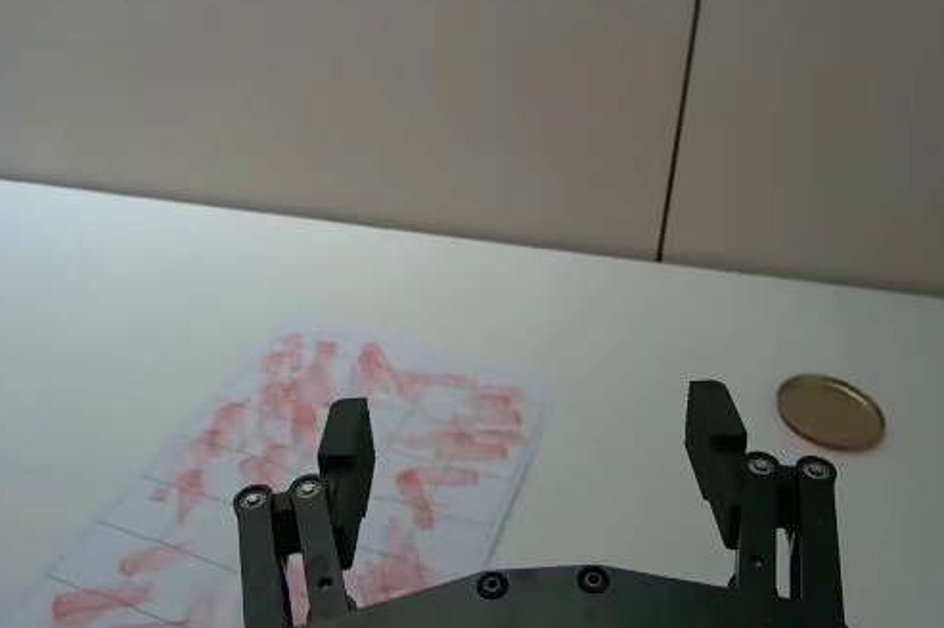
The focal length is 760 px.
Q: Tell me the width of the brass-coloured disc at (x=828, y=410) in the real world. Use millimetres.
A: approx. 65 millimetres
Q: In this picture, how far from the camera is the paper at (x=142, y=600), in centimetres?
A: approx. 35.6 centimetres
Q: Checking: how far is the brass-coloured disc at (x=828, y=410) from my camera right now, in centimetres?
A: approx. 48.1 centimetres
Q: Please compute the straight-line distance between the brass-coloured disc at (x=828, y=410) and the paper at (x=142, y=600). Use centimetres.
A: approx. 40.3 centimetres
